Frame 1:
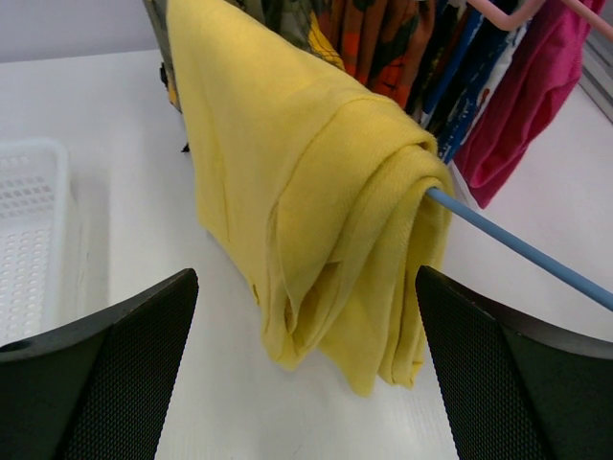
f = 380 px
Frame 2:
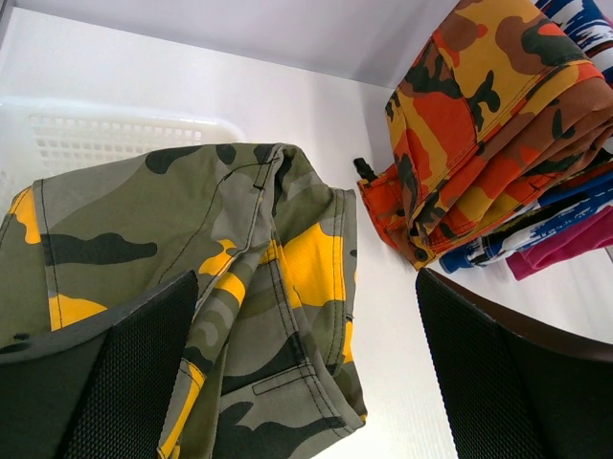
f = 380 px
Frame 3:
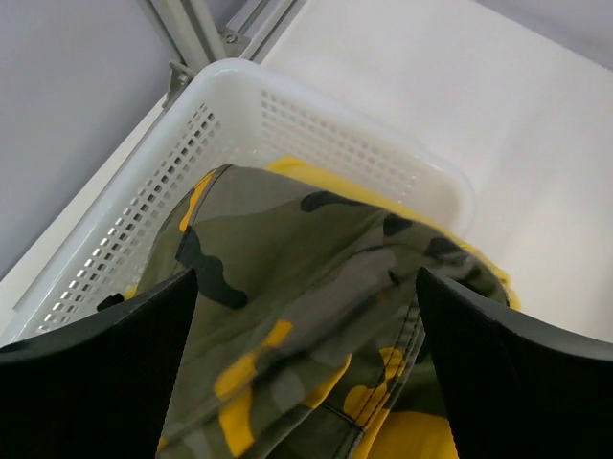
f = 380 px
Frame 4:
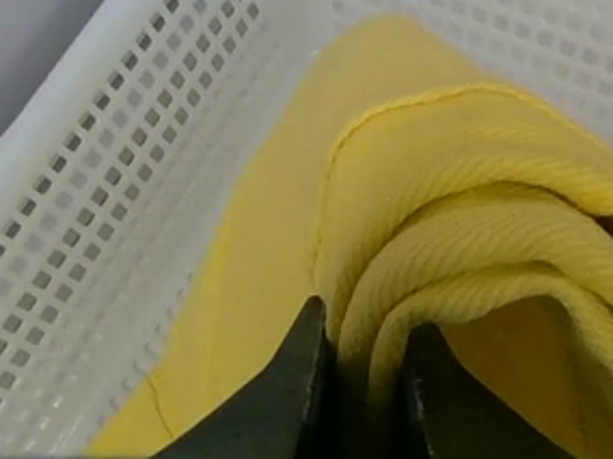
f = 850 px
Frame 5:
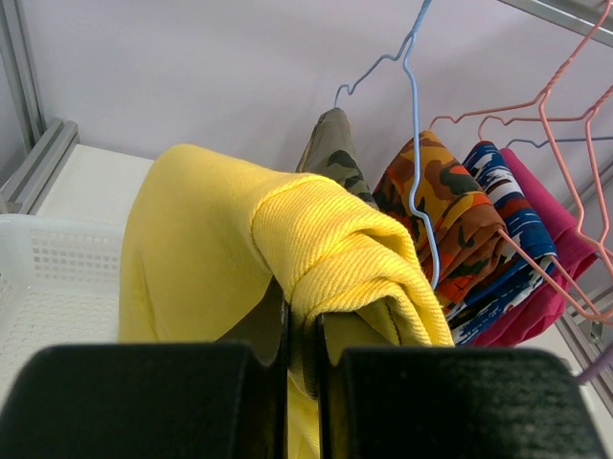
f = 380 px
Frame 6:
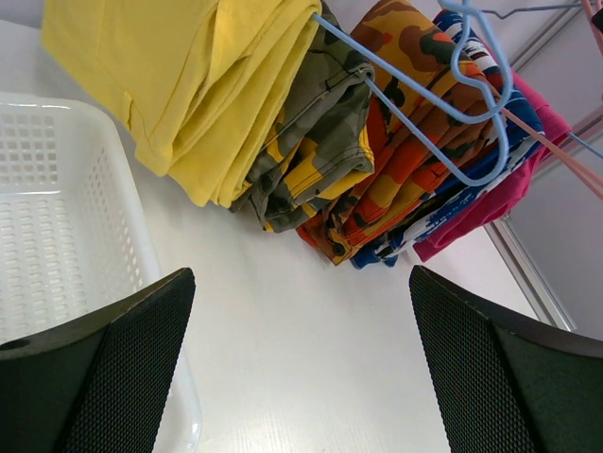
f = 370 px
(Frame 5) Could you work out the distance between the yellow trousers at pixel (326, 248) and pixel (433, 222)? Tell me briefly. 0.402 metres or so.
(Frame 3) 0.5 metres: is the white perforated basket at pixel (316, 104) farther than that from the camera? no
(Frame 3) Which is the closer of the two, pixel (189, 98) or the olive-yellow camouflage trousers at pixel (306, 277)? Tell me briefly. The closer one is the olive-yellow camouflage trousers at pixel (306, 277).
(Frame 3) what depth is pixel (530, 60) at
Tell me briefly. Maybe 0.437 metres.
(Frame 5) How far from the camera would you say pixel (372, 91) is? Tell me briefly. The depth is 0.687 metres.
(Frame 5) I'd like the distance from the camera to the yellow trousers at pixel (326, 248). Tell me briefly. Its depth is about 0.102 metres.
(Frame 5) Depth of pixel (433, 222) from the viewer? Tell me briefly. Looks like 0.474 metres.
